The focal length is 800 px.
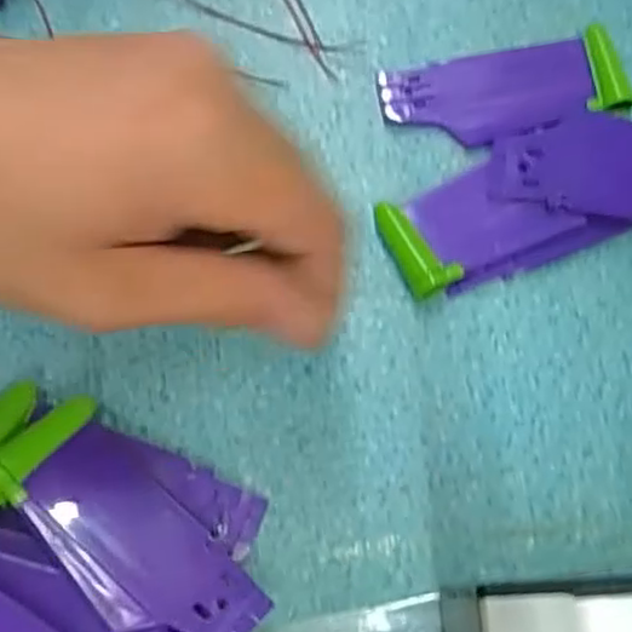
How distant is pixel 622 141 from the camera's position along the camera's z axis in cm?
28.0

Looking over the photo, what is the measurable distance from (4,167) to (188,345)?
109 millimetres

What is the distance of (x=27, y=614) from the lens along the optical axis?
221 millimetres

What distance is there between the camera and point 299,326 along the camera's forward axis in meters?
0.209

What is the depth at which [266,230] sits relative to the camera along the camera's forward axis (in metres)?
0.189

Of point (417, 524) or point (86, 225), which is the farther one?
point (417, 524)

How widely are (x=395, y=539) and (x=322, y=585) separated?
0.087 ft

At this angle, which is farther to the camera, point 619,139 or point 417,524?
point 619,139

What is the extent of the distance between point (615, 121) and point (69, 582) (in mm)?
236

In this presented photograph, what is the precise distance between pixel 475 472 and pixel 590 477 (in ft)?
0.122

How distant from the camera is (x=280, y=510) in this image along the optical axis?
0.255 metres

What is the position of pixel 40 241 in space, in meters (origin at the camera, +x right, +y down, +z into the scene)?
(-0.060, -0.016, 0.178)

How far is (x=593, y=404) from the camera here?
0.264 m

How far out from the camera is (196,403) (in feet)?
0.881

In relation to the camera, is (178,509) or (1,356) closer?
(178,509)

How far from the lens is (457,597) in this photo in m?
0.244

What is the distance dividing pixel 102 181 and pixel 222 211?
0.086 feet

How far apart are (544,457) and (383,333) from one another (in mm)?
67

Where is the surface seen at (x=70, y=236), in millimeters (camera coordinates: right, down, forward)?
(-53, -17, 177)

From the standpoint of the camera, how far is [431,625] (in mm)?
242

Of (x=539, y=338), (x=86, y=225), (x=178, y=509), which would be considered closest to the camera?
(x=86, y=225)

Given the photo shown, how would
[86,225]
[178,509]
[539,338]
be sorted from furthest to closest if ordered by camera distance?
[539,338] → [178,509] → [86,225]

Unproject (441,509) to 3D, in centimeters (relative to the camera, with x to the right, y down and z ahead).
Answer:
(4.0, 6.2, 25.4)
